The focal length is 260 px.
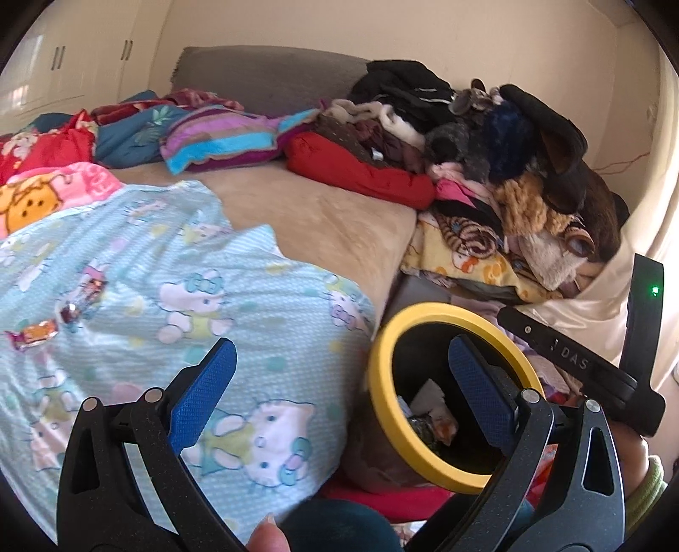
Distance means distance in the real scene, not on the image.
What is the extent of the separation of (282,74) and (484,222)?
1403mm

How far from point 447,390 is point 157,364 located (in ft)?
1.435

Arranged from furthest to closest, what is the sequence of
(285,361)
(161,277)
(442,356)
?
1. (442,356)
2. (161,277)
3. (285,361)

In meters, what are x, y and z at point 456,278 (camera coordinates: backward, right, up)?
(-0.847, 0.407, -0.027)

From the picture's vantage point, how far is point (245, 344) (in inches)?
9.83

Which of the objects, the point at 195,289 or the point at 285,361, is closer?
the point at 285,361

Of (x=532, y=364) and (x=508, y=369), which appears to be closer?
(x=508, y=369)

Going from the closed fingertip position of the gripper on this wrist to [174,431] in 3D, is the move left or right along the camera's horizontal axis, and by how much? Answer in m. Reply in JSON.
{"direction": "left", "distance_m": 0.048}

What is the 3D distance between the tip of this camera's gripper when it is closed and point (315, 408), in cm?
13.9

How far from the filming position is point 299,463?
0.181 metres

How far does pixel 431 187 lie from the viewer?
834mm

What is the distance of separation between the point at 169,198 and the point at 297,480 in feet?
1.758

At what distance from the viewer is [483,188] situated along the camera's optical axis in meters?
0.743

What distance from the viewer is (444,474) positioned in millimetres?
157

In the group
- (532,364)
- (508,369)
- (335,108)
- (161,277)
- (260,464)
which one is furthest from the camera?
(335,108)

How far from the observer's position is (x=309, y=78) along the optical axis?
121.5 cm

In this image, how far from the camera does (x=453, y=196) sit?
0.808 m

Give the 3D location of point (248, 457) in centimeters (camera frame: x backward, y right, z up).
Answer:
(-16.0, -7.2, -14.9)

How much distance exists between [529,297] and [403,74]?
3.328 feet

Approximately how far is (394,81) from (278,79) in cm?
80.0

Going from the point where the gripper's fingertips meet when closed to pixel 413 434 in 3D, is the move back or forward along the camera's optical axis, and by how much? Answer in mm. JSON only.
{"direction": "forward", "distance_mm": 58}

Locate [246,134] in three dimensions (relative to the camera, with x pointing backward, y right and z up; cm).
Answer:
(-67.5, -28.0, 40.8)

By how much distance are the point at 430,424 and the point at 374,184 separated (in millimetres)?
673

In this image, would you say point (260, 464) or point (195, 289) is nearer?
point (260, 464)

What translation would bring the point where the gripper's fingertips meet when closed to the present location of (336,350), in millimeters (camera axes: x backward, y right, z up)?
(-159, -3, -56)

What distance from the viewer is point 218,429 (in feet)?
0.548

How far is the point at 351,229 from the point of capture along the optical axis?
557 millimetres
